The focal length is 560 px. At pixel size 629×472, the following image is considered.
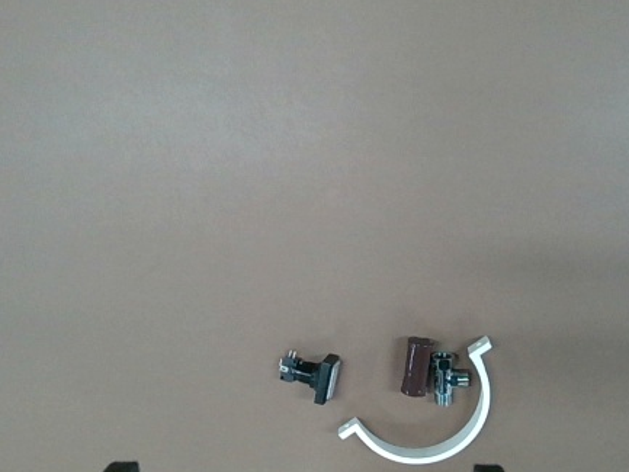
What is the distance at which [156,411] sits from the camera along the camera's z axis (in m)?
0.668

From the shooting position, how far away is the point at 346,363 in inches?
24.90

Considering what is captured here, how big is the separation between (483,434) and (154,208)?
0.452 meters

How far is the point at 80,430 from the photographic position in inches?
26.88

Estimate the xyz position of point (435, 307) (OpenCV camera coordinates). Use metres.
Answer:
(0.134, 0.079, 0.613)

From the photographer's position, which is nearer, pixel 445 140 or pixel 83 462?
pixel 445 140

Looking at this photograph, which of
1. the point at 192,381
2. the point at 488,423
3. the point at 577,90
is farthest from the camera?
the point at 192,381

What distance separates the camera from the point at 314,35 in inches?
23.65

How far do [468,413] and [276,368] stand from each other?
0.740 ft

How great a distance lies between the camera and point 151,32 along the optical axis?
62.2cm

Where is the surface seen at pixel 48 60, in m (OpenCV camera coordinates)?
(-0.287, -0.189, 0.639)

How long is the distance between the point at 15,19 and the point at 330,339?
1.596 feet

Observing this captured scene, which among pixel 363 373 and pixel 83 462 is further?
pixel 83 462

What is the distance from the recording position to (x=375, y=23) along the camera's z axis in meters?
0.592

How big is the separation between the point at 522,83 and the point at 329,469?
48.1 centimetres

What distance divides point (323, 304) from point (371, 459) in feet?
0.639

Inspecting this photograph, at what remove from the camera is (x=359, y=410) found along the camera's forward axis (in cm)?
63.6

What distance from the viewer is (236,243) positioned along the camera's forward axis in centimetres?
63.4

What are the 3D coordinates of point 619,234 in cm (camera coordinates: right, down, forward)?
(32.3, -0.2, 58.0)

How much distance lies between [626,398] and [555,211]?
227 mm

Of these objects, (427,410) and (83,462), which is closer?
(427,410)

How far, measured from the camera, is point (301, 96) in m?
0.609

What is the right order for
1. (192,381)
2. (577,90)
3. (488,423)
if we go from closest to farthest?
(577,90)
(488,423)
(192,381)
